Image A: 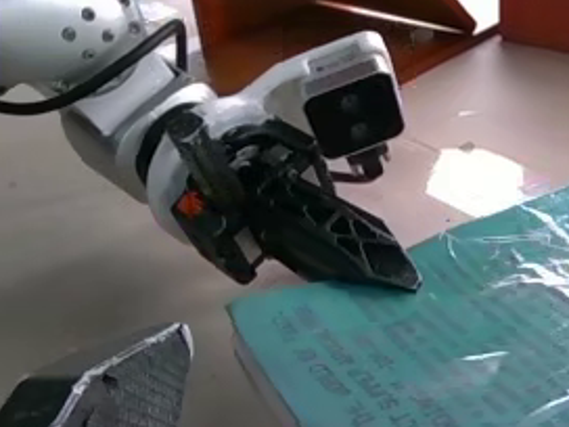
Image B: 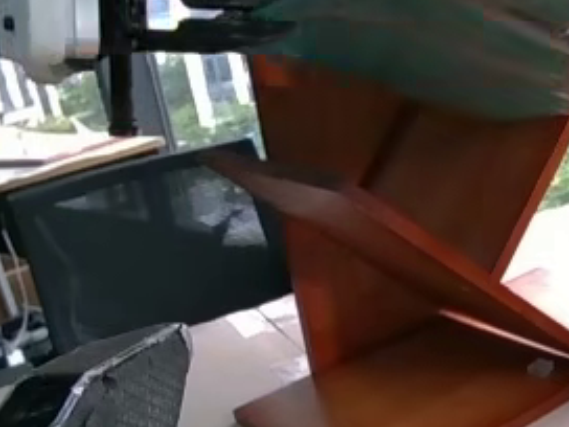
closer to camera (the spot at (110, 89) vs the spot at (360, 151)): the spot at (110, 89)
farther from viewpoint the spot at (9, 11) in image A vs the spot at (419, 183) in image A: the spot at (419, 183) in image A
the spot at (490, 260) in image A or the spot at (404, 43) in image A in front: the spot at (490, 260) in image A
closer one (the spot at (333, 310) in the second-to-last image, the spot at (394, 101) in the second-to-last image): the spot at (333, 310) in the second-to-last image
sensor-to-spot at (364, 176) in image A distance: 0.41 m
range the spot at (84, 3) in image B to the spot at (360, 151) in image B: 0.25 m
